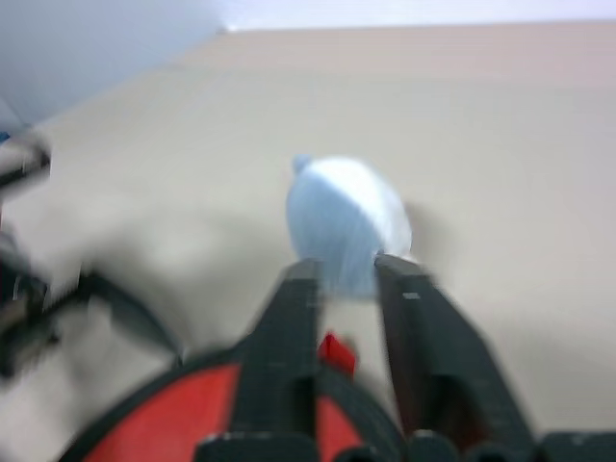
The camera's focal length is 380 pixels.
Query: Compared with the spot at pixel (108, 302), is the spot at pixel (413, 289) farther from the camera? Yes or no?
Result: no
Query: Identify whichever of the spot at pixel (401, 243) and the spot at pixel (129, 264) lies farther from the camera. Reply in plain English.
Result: Of the spot at pixel (401, 243) and the spot at pixel (129, 264), the one sitting further away is the spot at pixel (129, 264).
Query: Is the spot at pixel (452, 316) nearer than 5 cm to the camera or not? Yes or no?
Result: no
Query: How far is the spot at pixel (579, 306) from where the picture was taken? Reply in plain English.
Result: Relative to the camera, the spot at pixel (579, 306) sits at a depth of 19.5 cm.
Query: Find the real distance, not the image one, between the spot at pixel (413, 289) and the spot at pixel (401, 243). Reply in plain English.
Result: The vector from the spot at pixel (413, 289) to the spot at pixel (401, 243) has a length of 12.4 cm.
